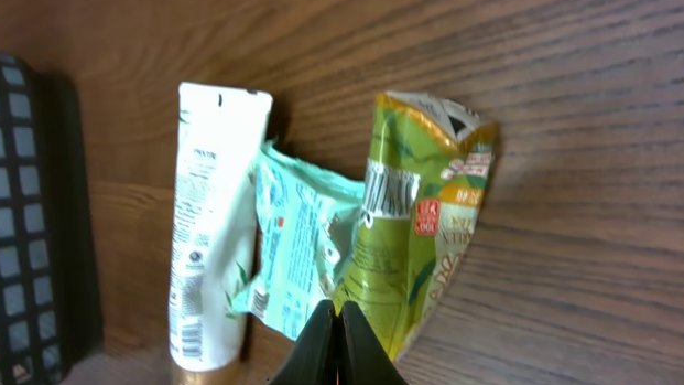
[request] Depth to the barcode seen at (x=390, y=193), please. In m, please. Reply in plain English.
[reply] From the lens, the barcode seen at (x=390, y=193) is about 0.131 meters away.
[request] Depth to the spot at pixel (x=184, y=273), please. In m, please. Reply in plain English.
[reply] From the lens, the spot at pixel (x=184, y=273) is about 0.217 meters away.
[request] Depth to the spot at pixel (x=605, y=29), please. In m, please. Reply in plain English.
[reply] From the lens, the spot at pixel (x=605, y=29) is about 0.142 meters away.
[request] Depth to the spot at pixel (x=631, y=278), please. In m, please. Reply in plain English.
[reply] From the lens, the spot at pixel (x=631, y=278) is about 0.146 meters away.
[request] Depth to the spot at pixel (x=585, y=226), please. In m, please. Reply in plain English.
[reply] From the lens, the spot at pixel (x=585, y=226) is about 0.152 meters away.
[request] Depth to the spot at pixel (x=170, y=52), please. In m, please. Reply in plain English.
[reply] From the lens, the spot at pixel (x=170, y=52) is about 0.283 meters away.
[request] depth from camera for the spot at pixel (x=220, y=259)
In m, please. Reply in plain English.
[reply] Seen from the camera, the spot at pixel (x=220, y=259) lies at a depth of 0.228 meters.
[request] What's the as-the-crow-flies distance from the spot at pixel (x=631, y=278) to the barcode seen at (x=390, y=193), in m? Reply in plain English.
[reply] In the real scene, the spot at pixel (x=631, y=278) and the barcode seen at (x=390, y=193) are separated by 0.107 meters, point to point.
